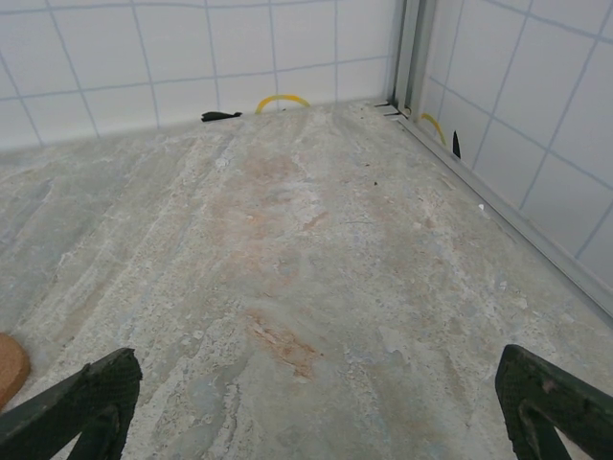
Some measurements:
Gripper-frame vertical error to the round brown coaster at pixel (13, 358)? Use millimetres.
76 mm down
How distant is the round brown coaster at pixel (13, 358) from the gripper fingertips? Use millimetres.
194 mm
